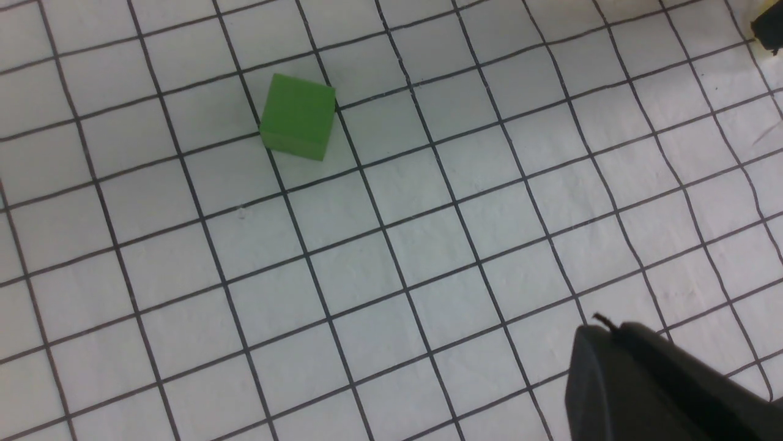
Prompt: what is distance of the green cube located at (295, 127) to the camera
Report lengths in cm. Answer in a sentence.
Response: The camera is 30.5 centimetres from the green cube located at (295, 127).

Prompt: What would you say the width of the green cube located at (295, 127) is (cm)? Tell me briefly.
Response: 3.8 centimetres wide.

